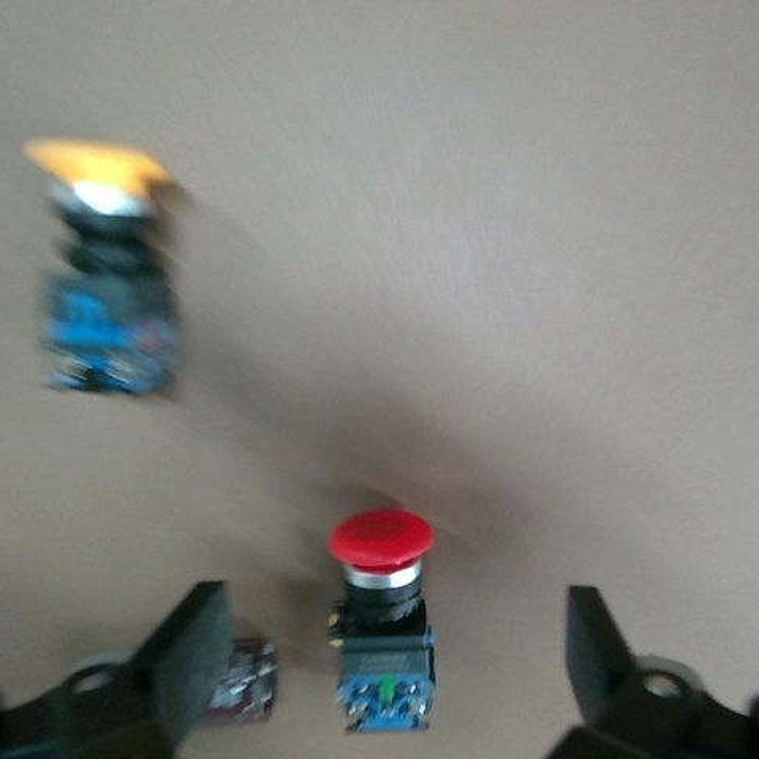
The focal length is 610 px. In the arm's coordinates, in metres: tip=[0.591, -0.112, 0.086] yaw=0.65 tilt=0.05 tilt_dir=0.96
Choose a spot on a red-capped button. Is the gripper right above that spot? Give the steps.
Red-capped button: at (381, 541)
Spot straight below the gripper: (404, 521)
Gap right in the picture ≈ -0.009 m
Gap up in the picture ≈ -0.005 m
Picture right, in the arm's axes = (cos(yaw), sin(yaw)) = (cos(0.65), sin(0.65)) = (0.796, 0.605)
Picture up, in the arm's axes = (-sin(yaw), cos(yaw)) = (-0.605, 0.796)
Move = gap right * picture right + gap up * picture up = -0.009 * (0.796, 0.605) + (-0.005) * (-0.605, 0.796) = (-0.004, -0.009) m
Target = tip + move = (0.591, -0.112) + (-0.004, -0.009) = (0.587, -0.121) m
Length of the move = sqrt((-0.004)^2 + (-0.009)^2) = 0.010 m
Lined up (within 0.02 m)? 0.010 < 0.02, so yes
